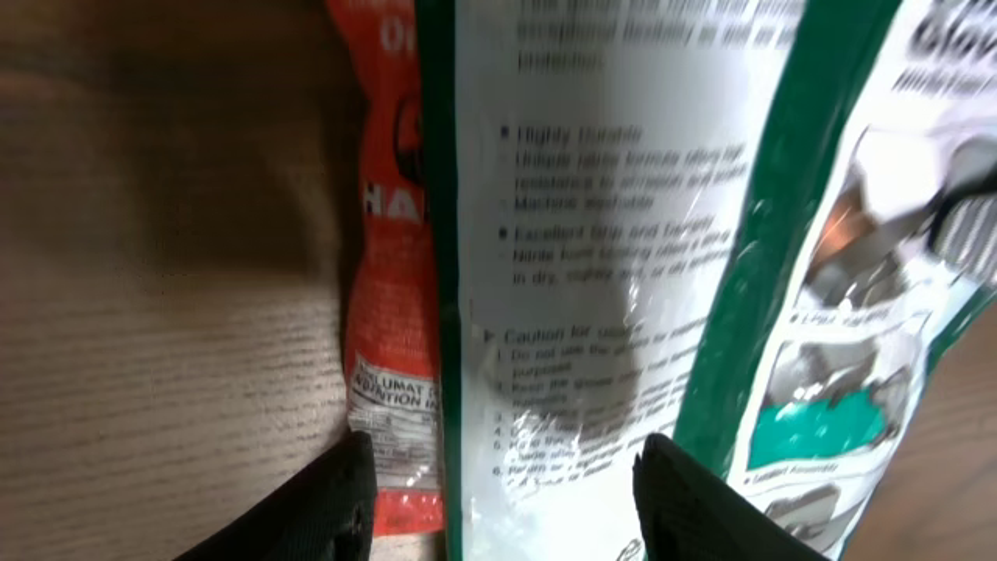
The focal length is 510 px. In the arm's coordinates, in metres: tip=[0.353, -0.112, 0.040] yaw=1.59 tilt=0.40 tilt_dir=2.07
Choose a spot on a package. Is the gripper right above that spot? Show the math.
Package: at (393, 317)
Spot straight below the gripper: (470, 416)
Offset right in the image ≈ -0.016 m
Offset up in the image ≈ 0.023 m
Image right, in the arm's axes = (cos(yaw), sin(yaw)) = (cos(1.59), sin(1.59)) = (-0.019, 1.000)
Image up, in the arm's axes = (-sin(yaw), cos(yaw)) = (-1.000, -0.019)
Move = offset right × image right + offset up × image up = -0.016 × (-0.019, 1.000) + 0.023 × (-1.000, -0.019) = (-0.023, -0.016) m
Goal = tip + move = (0.353, -0.112) + (-0.023, -0.016) = (0.330, -0.128) m
Length of the move = √((-0.023)² + (-0.016)²) = 0.028 m
Lined up (within 0.02 m)? 0.028 ≥ 0.02, so no
